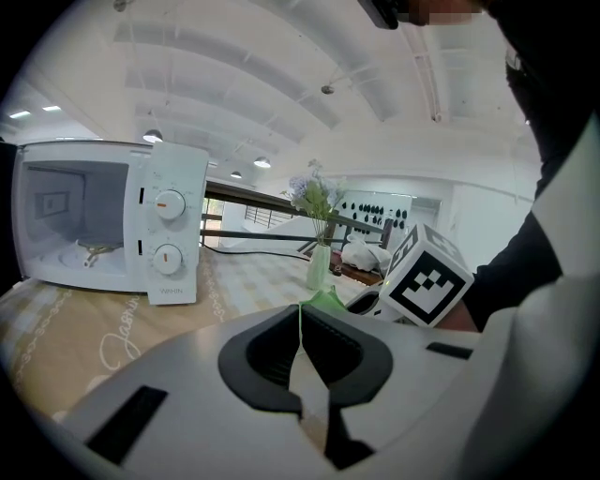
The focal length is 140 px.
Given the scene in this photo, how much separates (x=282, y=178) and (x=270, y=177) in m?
0.744

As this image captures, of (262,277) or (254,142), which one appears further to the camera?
(254,142)

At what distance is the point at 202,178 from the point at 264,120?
4.532 m

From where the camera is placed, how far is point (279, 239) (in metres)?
0.902

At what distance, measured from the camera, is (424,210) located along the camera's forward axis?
11.482 ft

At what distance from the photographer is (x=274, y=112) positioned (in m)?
2.966

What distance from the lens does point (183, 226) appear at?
0.166 m

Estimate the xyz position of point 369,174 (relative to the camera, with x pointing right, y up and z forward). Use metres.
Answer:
(1.578, 1.412, 2.818)

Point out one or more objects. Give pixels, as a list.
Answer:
- white microwave (103, 220)

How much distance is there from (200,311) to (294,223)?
2637mm

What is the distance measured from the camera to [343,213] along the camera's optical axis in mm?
5299

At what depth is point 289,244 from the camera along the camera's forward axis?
100.4 cm

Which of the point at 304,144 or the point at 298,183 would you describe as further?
the point at 304,144

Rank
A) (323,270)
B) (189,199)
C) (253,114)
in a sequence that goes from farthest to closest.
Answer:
(253,114), (323,270), (189,199)

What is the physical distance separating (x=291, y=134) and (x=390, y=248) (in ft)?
15.504

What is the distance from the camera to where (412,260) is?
0.098 metres

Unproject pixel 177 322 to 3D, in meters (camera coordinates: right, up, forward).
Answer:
(-0.189, -0.131, 0.161)

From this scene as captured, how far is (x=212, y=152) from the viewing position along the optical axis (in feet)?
14.885
